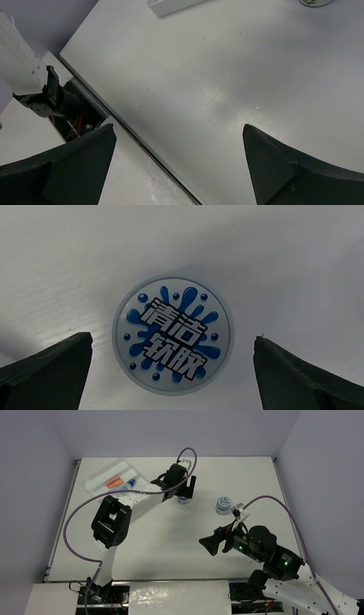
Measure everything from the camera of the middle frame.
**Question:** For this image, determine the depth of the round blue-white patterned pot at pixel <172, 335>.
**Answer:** 154 millimetres, roughly.

